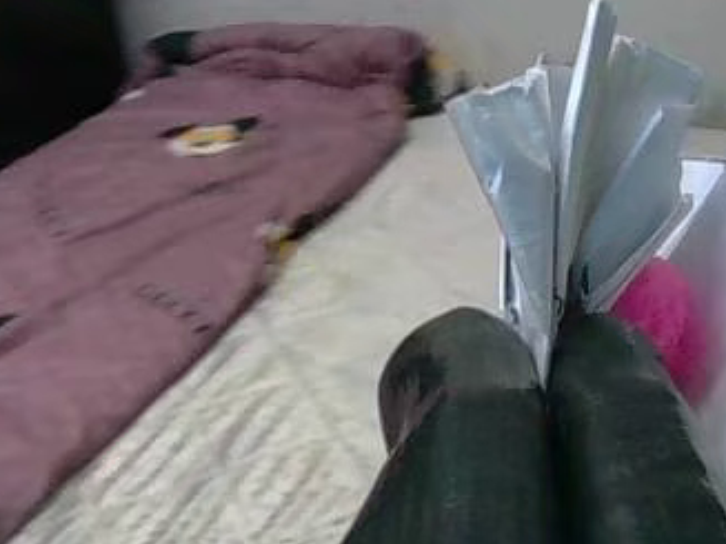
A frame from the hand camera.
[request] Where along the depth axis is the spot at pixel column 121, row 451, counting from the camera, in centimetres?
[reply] 73.4 centimetres
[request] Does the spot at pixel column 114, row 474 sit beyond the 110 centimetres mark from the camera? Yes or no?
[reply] No
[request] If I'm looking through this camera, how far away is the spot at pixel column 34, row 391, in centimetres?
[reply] 77.0 centimetres
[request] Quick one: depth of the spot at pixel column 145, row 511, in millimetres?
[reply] 672 millimetres
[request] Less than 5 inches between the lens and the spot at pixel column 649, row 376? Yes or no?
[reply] Yes
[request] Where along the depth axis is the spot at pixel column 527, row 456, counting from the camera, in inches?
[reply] 2.6 inches
